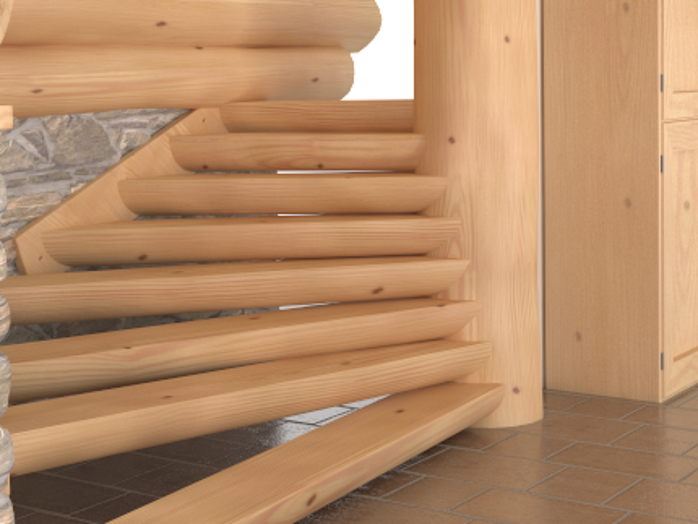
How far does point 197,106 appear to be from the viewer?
6894 mm

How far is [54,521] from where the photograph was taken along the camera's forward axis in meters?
5.14

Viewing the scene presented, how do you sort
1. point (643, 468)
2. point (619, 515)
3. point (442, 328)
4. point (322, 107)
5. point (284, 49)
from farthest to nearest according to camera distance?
point (284, 49) > point (322, 107) > point (442, 328) > point (643, 468) > point (619, 515)

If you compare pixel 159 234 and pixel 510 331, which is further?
pixel 510 331

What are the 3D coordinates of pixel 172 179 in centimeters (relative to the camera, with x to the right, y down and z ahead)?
(-80, -37, 648)

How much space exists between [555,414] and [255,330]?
1.72m

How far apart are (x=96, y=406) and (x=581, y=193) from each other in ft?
10.2

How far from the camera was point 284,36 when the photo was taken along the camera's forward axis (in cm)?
743

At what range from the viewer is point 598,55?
7.00 m

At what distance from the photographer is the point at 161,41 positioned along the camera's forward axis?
658cm

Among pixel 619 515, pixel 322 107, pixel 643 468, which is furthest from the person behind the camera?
pixel 322 107

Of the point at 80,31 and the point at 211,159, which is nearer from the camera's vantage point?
the point at 80,31

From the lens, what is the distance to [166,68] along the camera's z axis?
6.57 meters

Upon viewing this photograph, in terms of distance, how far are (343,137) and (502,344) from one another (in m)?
1.16

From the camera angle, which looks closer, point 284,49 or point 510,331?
point 510,331

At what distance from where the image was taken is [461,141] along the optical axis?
21.1ft

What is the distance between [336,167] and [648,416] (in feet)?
5.89

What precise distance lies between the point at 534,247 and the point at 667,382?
1011 millimetres

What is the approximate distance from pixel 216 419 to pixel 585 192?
8.74 feet

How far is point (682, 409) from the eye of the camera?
6.93 meters

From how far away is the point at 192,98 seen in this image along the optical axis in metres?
6.78

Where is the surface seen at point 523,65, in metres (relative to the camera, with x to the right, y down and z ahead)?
(0.77, -0.88, 6.51)

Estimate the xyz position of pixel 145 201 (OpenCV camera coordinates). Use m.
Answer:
(-0.92, -0.27, 6.49)
